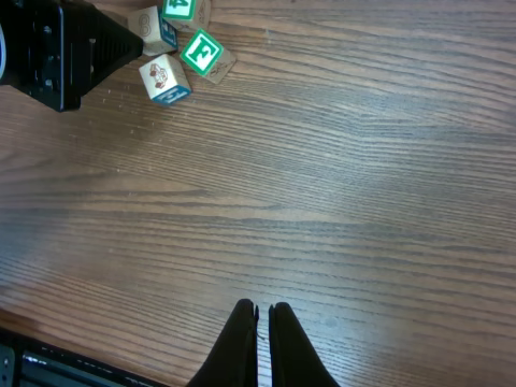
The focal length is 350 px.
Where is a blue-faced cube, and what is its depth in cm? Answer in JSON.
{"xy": [163, 76], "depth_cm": 30.2}
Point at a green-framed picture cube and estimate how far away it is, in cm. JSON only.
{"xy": [206, 57], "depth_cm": 29.2}
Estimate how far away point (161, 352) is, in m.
0.352
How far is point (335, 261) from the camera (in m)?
0.305
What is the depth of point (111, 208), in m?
0.358
